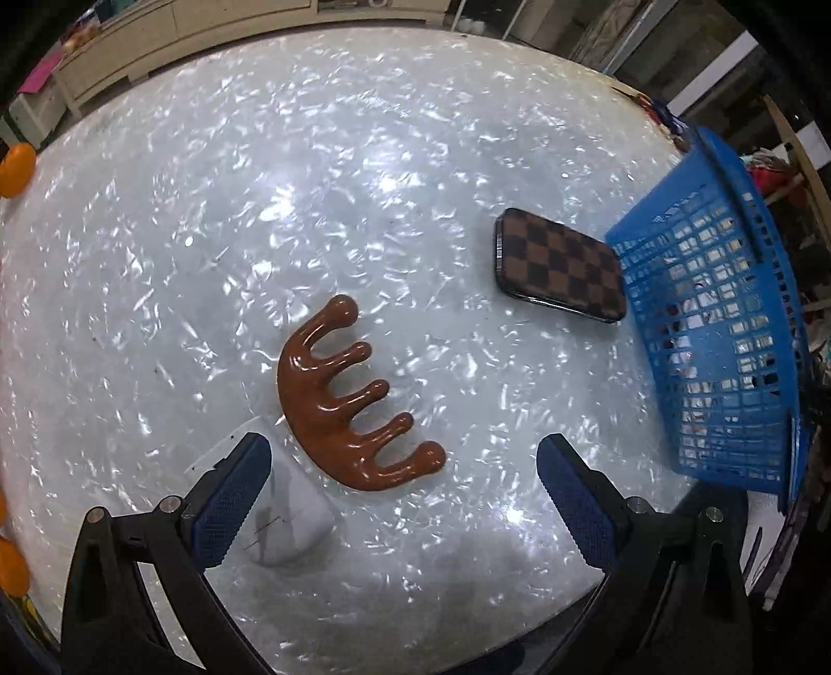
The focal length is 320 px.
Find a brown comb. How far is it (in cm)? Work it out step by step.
Pixel: (342, 400)
Edges: (295, 438), (387, 382)
Apparent span = √((387 - 295)² + (438 - 382)²) = 108 px
Physical span ≈ 5.3 cm
Distance from the camera = focal length × physical span / apparent span = 320 × 5.3 / 108 = 15.7 cm
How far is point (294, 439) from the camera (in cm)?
15.4
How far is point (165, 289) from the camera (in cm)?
15.0
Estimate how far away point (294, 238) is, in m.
0.17
